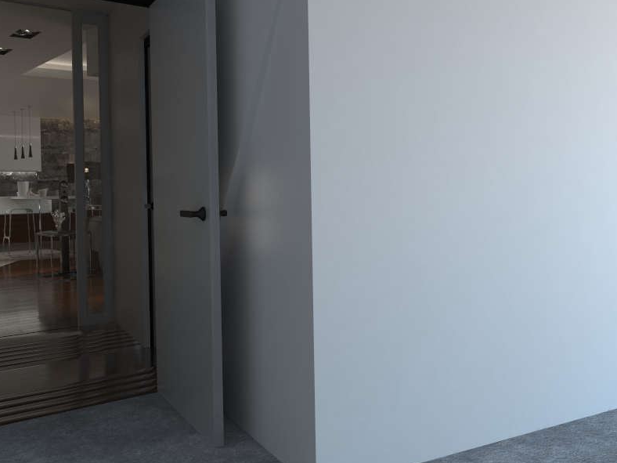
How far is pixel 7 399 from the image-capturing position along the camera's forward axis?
376 cm

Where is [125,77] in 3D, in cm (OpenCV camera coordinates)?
(-133, -113, 514)

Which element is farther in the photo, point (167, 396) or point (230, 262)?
point (167, 396)

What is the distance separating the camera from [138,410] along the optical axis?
11.4 feet

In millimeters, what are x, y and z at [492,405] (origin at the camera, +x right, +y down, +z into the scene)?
(761, 719, 2828)

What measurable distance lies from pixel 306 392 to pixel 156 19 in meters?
2.09

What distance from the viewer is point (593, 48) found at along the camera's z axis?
3023 mm

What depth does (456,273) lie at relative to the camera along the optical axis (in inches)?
107

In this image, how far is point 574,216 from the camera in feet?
9.86

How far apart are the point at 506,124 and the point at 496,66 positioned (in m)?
0.24

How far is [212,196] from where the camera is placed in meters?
2.87

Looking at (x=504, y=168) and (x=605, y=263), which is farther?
(x=605, y=263)

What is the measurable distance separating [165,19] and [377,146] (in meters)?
1.46

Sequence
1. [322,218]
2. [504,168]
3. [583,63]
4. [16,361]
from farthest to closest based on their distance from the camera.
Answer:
[16,361] > [583,63] > [504,168] > [322,218]

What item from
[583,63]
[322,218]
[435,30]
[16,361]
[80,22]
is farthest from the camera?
[80,22]

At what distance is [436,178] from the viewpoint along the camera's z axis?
2.65m

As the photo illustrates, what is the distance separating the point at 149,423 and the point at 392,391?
4.17 feet

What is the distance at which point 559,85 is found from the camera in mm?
2932

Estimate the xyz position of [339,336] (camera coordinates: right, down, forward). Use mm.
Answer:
(111, 374, 2482)

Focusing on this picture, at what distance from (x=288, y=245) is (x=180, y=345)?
1.02m

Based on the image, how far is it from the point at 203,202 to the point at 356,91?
864 millimetres

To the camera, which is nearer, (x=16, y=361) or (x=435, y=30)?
(x=435, y=30)

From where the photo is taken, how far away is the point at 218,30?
306 centimetres
